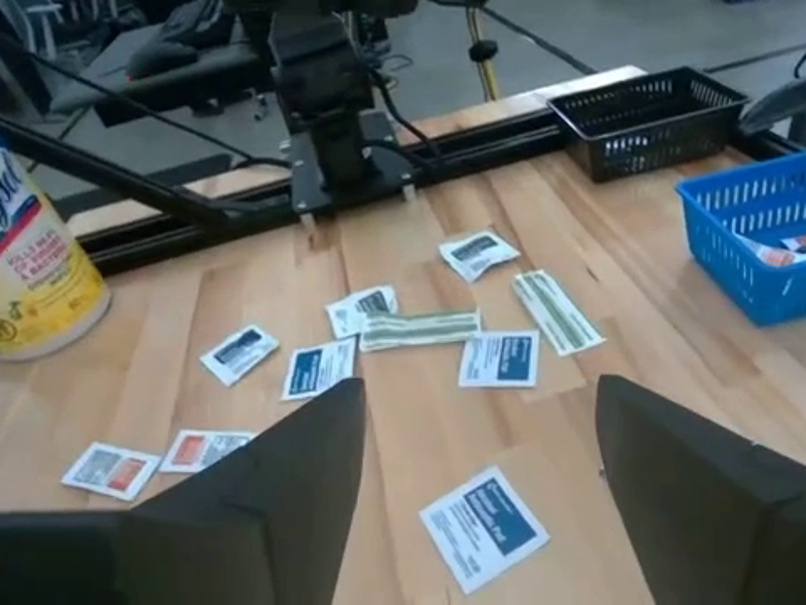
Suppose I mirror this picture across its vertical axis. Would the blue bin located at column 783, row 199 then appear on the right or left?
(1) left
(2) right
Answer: (1)
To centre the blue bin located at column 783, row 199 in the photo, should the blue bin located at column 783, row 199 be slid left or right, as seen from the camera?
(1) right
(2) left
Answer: (2)
